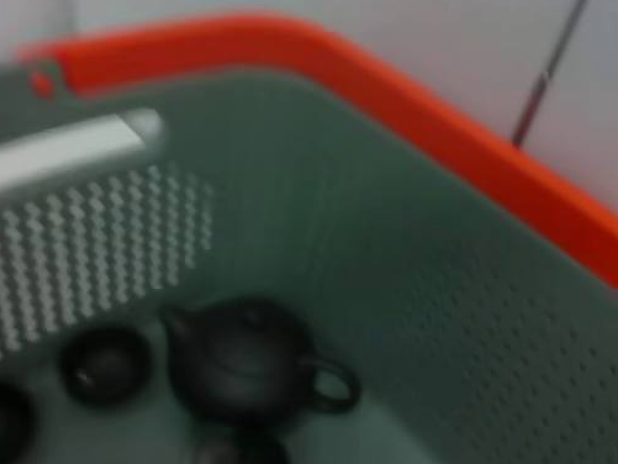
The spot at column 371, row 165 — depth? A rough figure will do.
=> Roughly 0.36 m.
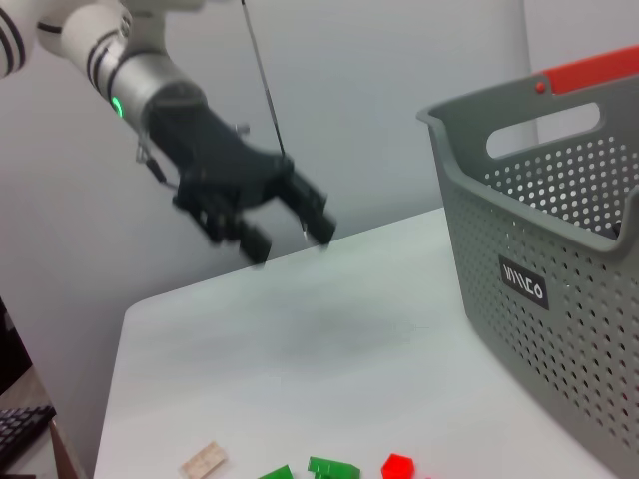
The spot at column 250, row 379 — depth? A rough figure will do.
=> Roughly 0.54 m.
